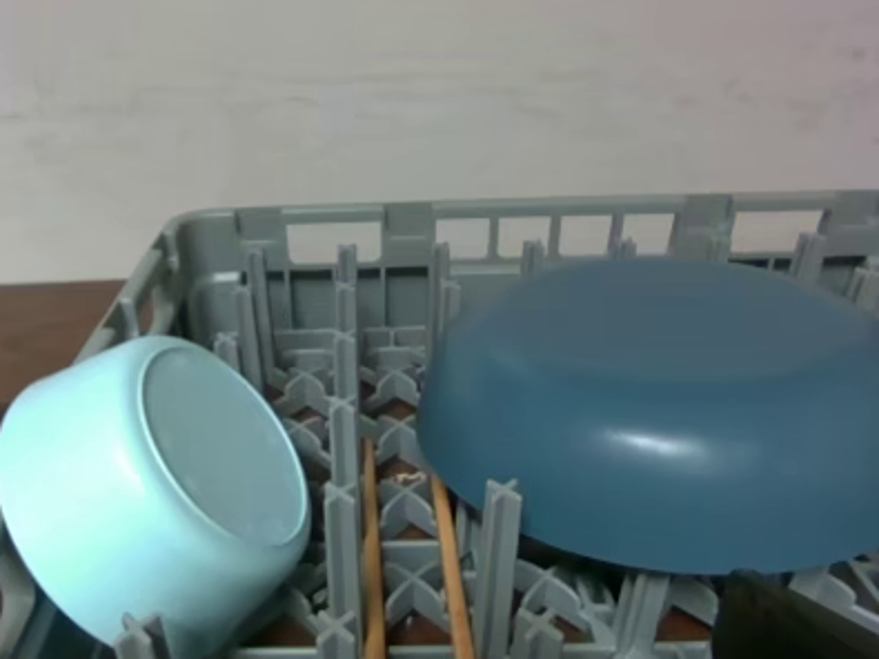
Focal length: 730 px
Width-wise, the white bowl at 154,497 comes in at 104 mm.
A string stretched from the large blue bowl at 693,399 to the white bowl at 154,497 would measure 175 mm.
